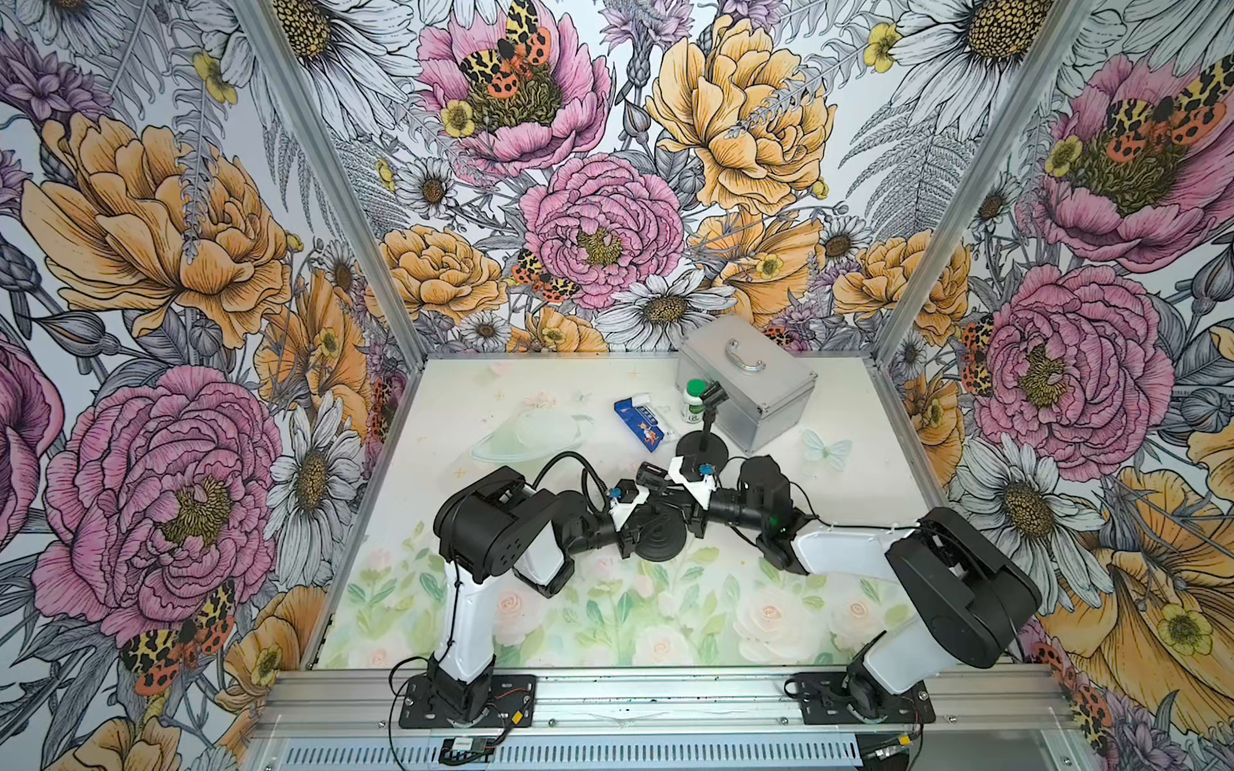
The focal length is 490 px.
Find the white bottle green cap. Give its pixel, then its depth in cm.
(691, 410), 107.2 cm
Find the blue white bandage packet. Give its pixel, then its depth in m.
(637, 411), 1.079 m
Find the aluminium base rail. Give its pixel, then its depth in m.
(742, 703), 0.769 m
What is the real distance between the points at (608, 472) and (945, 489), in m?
0.720
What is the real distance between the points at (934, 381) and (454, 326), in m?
1.125
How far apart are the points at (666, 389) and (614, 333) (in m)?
0.199
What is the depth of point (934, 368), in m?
1.067
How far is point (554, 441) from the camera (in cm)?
107.7
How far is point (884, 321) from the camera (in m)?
1.205
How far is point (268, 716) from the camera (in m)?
0.753
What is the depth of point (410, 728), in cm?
72.7
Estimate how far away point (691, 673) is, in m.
0.790
